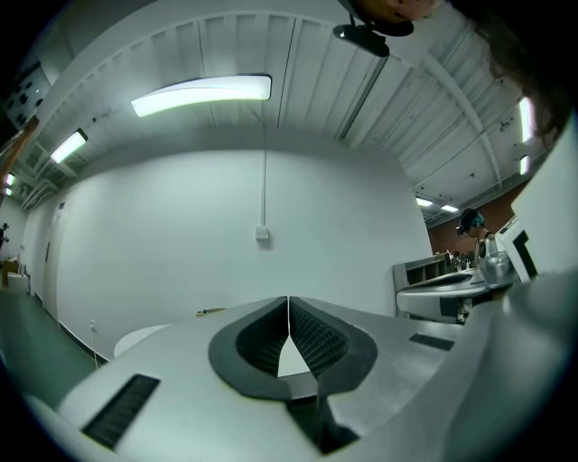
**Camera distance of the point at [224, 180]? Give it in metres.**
The camera is 0.939 metres from the point at [224, 180].

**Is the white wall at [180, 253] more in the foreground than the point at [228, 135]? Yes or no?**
Yes

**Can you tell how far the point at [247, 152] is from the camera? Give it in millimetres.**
About 1041 millimetres from the camera.

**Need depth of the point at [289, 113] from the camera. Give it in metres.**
1.226 metres.

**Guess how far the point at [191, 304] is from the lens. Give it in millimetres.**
Estimated at 687 millimetres.

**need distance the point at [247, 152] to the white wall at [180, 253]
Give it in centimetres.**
I get 93.5 centimetres.

